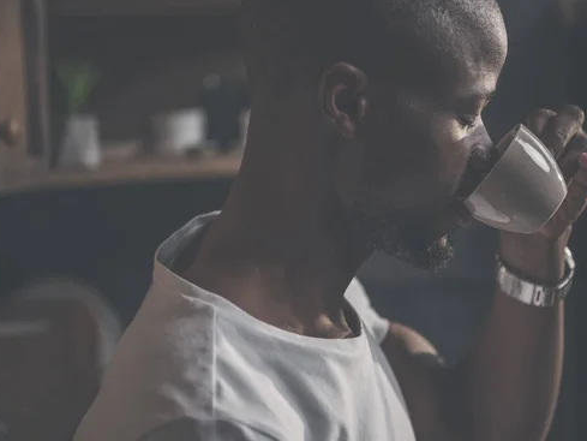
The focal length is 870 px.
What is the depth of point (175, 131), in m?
1.696
